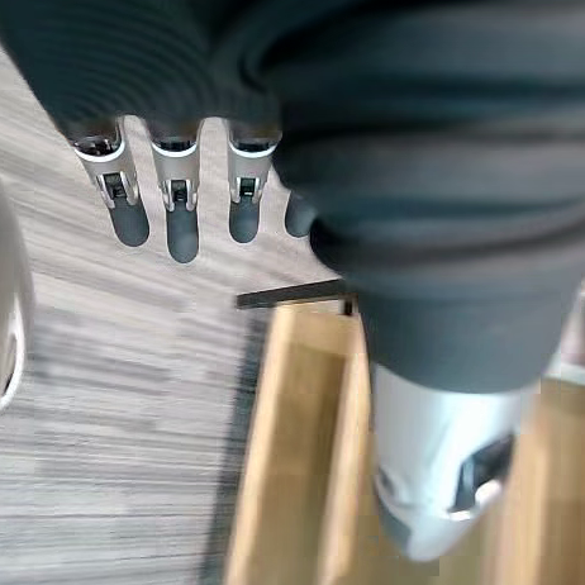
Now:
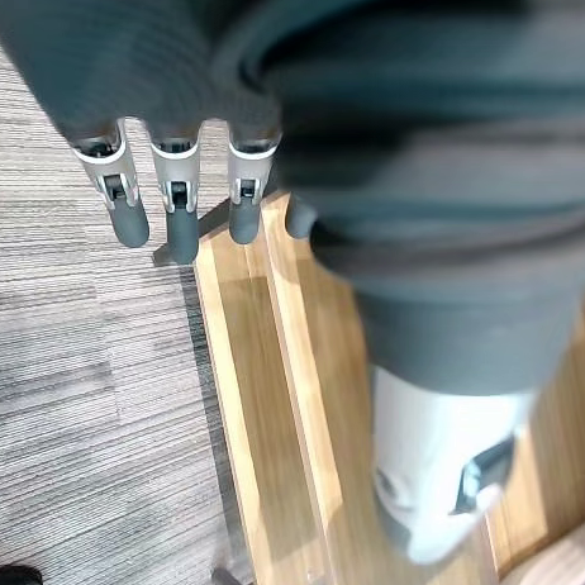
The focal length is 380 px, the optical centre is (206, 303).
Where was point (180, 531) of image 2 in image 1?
[161, 554]
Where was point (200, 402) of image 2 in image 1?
[226, 439]
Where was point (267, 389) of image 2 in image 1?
[292, 450]
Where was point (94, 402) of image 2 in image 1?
[137, 398]
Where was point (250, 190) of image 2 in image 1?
on the gripper
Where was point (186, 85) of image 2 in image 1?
on the gripper
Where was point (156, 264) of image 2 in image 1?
[233, 306]
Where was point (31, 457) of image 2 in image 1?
[76, 425]
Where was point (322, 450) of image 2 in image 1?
[348, 513]
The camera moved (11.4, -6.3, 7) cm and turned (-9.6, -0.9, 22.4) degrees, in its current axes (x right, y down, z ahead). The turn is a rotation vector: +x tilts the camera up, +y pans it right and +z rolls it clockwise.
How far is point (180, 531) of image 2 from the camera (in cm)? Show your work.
In image 1: (161, 554)
Lens distortion: small
Without the rotation = (161, 554) rotated by (9.6, 0.9, -22.4) degrees = (249, 470)
Parallax in x = 249 - 180 = 69 px
Pixels from centre = 249 - 206 = 43 px
Depth = (focal length * move right - pixels from centre * move ahead) / parallax = (380 * 11.4 - 43 * 7) / 69 = (4332 - 301) / 69 = 4031 / 69 = 58.4 cm
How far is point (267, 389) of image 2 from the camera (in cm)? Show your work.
In image 1: (292, 450)
Lens distortion: small
Without the rotation = (292, 450) rotated by (9.6, 0.9, -22.4) degrees = (330, 340)
Parallax in x = 330 - 267 = 63 px
Pixels from centre = 330 - 206 = 124 px
Depth = (focal length * move right - pixels from centre * move ahead) / parallax = (380 * 11.4 - 124 * 7) / 63 = (4332 - 868) / 63 = 3464 / 63 = 55.0 cm
